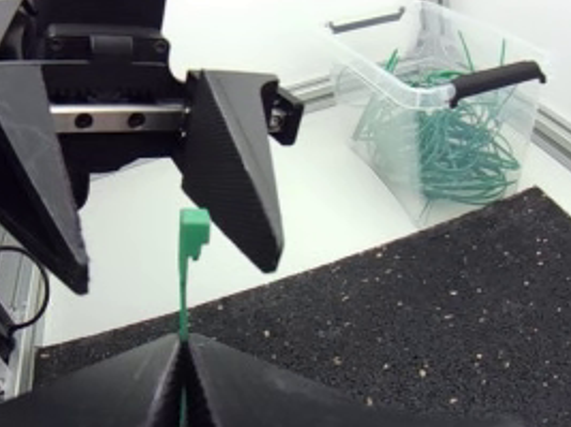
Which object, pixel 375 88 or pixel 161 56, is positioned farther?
pixel 375 88

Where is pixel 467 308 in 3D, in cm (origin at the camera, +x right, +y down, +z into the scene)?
(16.6, 8.3, 41.2)

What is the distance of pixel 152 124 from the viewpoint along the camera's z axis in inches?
6.81

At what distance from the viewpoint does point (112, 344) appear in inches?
17.32

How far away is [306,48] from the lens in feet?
2.511

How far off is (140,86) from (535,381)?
1.178 feet

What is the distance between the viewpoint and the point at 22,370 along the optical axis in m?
0.399

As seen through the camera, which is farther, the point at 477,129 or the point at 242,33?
the point at 242,33

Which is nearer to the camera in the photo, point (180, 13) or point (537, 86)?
point (537, 86)

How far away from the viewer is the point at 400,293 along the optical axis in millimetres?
440

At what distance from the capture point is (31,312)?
0.461 meters

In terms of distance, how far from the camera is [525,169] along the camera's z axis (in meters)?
0.569

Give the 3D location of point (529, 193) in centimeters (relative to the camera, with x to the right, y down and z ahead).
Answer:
(28.7, -2.3, 51.7)

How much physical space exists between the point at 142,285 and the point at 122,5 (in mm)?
397

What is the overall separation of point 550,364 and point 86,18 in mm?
402

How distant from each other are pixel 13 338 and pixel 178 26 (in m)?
0.506

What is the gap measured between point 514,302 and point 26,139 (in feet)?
1.367

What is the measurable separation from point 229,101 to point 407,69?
58.2cm

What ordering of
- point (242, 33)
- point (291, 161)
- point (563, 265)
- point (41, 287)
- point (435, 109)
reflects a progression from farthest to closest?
1. point (242, 33)
2. point (291, 161)
3. point (41, 287)
4. point (563, 265)
5. point (435, 109)

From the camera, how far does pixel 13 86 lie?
122 mm

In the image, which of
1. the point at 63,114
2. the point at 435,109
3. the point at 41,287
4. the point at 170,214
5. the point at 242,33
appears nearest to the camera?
the point at 63,114

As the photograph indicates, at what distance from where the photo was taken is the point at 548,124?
1.924ft

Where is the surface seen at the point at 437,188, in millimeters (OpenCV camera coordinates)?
(161, -26, 496)
